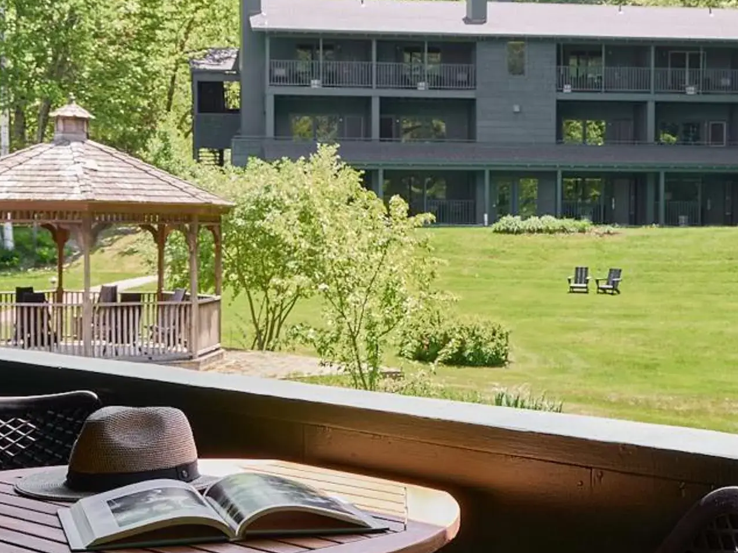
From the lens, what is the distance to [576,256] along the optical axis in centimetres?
2673

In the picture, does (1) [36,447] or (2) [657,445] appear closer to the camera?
(2) [657,445]

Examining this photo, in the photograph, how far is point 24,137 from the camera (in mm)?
27417

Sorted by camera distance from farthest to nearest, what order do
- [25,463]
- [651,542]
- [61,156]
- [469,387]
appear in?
[469,387] > [61,156] > [25,463] > [651,542]

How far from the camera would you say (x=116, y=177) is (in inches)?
609

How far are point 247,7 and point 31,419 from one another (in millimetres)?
25640

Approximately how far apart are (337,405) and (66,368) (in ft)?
2.53

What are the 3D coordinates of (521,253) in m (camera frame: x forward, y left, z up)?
(26.80, -3.31, 0.50)

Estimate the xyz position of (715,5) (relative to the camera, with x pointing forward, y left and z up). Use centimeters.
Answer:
(2982, -841, 657)

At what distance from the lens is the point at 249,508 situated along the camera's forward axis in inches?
54.1

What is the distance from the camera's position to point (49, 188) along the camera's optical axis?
49.1ft

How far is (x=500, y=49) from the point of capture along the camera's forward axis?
28.3 metres

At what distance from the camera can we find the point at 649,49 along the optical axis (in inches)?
1140

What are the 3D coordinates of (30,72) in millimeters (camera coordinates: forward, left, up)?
(25422, 6747, 4075)

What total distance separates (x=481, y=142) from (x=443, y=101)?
1.33 m

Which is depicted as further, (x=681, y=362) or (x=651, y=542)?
(x=681, y=362)

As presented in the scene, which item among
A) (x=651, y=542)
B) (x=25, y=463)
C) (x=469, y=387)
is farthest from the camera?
(x=469, y=387)

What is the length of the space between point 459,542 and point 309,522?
35 centimetres

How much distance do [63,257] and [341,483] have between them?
16780 mm

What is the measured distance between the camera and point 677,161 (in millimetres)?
29074

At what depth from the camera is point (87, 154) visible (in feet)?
51.6

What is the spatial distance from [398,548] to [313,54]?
89.6 ft

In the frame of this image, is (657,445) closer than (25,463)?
Yes
